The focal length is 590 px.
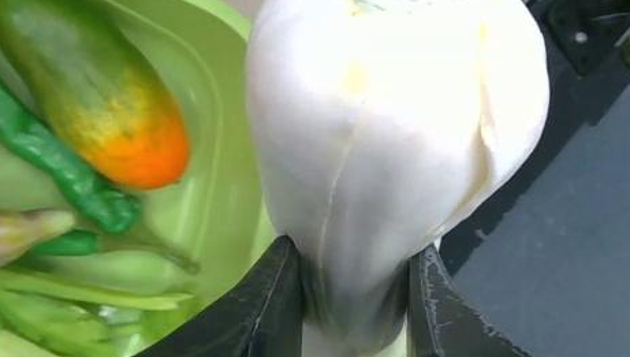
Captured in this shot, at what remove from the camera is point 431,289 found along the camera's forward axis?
0.108 metres

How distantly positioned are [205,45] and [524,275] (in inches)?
12.71

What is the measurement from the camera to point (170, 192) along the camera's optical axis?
0.371 metres

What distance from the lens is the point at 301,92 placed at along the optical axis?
10.8 cm

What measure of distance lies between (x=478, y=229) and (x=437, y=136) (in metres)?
0.380

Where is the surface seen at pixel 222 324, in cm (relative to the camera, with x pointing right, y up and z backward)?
(-1.4, -2.2, -9.3)

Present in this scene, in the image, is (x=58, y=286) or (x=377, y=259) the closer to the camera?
(x=377, y=259)

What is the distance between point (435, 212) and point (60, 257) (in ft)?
0.941

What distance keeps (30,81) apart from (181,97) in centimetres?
8.5

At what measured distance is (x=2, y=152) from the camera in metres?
0.336

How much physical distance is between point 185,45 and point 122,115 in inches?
2.68

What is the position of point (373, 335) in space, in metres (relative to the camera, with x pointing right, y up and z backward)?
(0.014, -0.036, -0.139)

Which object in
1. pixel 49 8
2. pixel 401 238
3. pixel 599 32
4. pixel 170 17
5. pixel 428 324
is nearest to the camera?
pixel 428 324

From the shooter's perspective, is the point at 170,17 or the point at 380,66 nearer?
the point at 380,66

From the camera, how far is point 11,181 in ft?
1.114

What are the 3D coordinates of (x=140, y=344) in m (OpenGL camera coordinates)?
(-0.102, -0.098, -0.370)

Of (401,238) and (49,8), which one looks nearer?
(401,238)

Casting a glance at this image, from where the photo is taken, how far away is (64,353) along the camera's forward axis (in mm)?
351

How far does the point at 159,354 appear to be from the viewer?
0.081 meters

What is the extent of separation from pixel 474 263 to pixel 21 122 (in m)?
0.327

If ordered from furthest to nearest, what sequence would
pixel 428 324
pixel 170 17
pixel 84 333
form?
pixel 84 333, pixel 170 17, pixel 428 324

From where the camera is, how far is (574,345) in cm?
52.0

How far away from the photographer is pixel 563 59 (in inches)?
18.38
